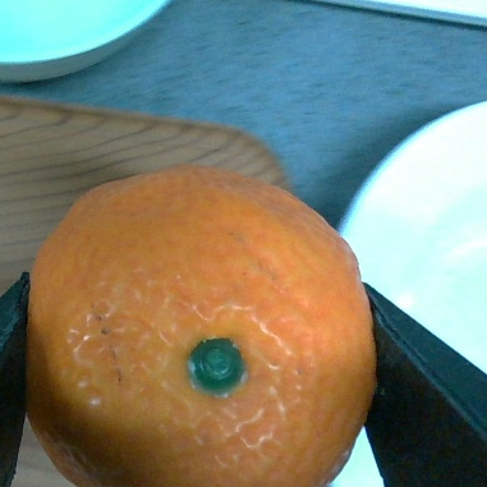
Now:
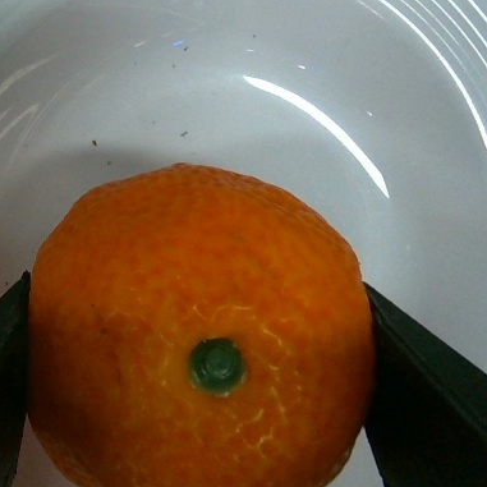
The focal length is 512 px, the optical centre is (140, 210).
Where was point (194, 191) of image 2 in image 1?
moved
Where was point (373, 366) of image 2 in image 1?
on the gripper
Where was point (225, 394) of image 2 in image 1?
moved
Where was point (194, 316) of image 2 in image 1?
moved
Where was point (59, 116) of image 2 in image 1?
[447, 251]
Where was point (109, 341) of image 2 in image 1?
moved
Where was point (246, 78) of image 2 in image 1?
out of view
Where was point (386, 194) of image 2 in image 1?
out of view
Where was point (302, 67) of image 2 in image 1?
out of view
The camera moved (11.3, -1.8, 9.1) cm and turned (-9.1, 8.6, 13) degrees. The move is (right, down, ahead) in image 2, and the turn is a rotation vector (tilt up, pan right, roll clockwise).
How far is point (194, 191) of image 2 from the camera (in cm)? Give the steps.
Match in image 1: it moved, so can't triangulate
Estimated depth: about 8.8 cm
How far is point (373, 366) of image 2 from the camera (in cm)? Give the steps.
Match in image 1: it moves with the camera, so can't triangulate
Estimated depth: about 8.6 cm
